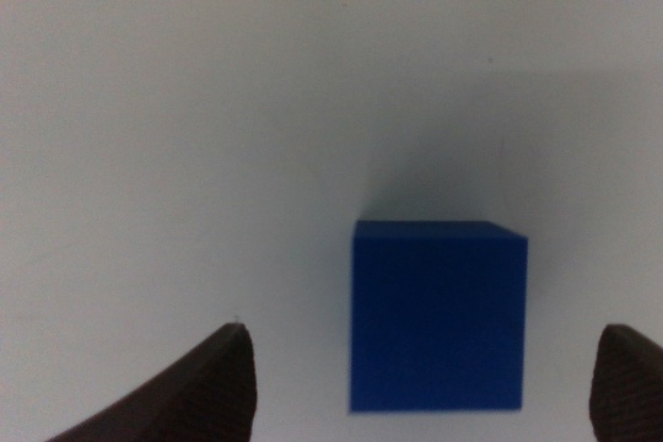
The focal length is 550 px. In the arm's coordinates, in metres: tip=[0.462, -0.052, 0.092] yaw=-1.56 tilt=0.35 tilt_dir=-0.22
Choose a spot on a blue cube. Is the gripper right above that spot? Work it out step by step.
Blue cube: pixel (438, 314)
Where the gripper would land: (404, 341)
Gap right in the picture: about 0.009 m
Gap up in the picture: about 0.007 m
Picture right, in the arm's axes = (cos(yaw), sin(yaw)) = (cos(-1.56), sin(-1.56)) = (0.011, -1.000)
Picture up, in the arm's axes = (-sin(yaw), cos(yaw)) = (1.000, 0.011)
Move = gap right * picture right + gap up * picture up = 0.009 * (0.011, -1.000) + 0.007 * (1.000, 0.011) = (0.007, -0.009) m
Goal = tip + move = (0.462, -0.052) + (0.007, -0.009) = (0.469, -0.061) m
Distance to move = sqrt(0.007^2 + (-0.009)^2) = 0.011 m
Lined up (within 0.02 m)? 0.011 < 0.02, so yes
